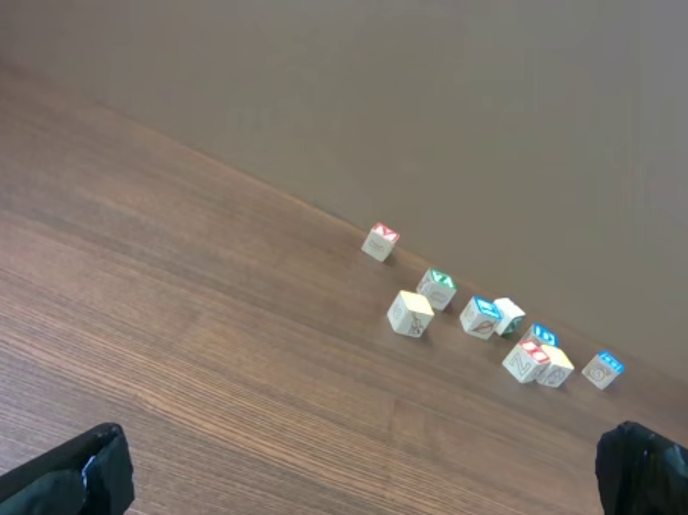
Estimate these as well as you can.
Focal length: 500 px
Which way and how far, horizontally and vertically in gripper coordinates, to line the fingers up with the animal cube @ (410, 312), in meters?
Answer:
You'd move 0.034 m right and 0.161 m down.
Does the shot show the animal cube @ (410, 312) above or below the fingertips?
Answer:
The animal cube @ (410, 312) appears above the fingertips in the shot.
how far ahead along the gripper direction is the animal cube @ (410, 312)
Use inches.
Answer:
Approximately 12.8 in.
